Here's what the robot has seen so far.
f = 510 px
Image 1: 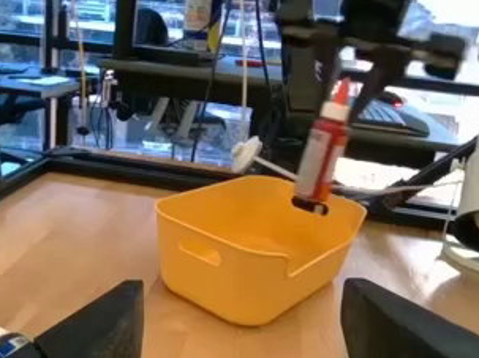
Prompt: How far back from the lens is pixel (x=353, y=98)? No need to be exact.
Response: about 53 centimeters

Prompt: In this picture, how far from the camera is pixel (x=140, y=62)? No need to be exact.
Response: about 109 centimeters

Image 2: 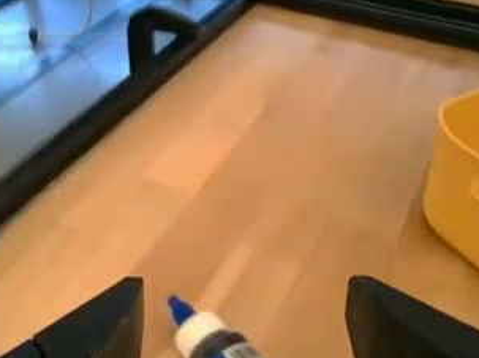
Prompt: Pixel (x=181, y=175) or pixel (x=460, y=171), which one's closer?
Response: pixel (x=460, y=171)

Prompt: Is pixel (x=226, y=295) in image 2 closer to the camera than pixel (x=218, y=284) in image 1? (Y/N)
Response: Y

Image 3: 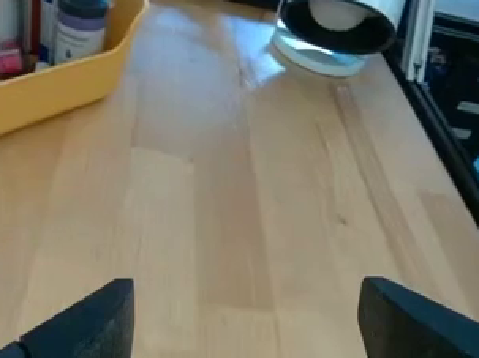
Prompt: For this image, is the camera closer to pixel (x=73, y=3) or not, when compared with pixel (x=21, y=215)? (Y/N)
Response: N

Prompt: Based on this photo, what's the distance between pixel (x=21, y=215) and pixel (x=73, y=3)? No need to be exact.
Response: about 15 centimeters

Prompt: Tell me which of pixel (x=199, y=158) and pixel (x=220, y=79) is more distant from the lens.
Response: pixel (x=220, y=79)

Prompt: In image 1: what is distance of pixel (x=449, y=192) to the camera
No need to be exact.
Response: about 79 centimeters

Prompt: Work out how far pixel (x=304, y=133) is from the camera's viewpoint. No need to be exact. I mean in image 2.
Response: about 44 centimeters

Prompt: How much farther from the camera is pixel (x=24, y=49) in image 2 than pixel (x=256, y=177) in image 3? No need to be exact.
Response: 178 centimeters

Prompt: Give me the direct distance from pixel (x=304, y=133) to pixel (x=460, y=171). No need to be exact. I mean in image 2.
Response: about 15 centimeters

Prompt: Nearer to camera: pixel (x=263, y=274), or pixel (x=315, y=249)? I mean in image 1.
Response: pixel (x=263, y=274)

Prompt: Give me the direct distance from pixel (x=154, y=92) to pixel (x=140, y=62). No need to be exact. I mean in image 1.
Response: about 7 centimeters

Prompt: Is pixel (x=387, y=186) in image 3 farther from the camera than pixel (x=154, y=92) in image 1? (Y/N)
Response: N

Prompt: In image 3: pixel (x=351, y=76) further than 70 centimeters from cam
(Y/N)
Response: N

